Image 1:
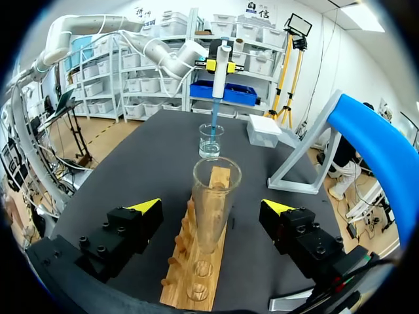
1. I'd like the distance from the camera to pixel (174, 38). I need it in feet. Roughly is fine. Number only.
4
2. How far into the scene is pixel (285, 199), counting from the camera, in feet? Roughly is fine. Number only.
1
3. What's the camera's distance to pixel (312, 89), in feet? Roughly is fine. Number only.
6
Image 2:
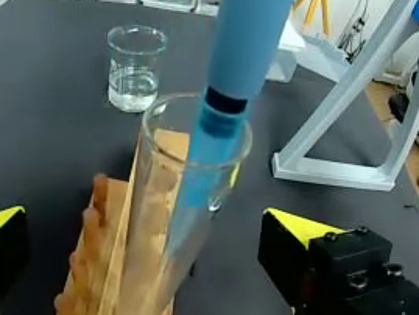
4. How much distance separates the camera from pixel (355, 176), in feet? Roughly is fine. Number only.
1
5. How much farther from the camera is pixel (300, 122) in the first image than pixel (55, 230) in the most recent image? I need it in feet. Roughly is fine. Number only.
6
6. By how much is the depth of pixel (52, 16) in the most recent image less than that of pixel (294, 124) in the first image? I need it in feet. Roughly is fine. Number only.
5
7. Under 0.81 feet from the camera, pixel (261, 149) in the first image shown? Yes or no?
No.
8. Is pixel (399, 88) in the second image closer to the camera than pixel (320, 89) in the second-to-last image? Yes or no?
No.
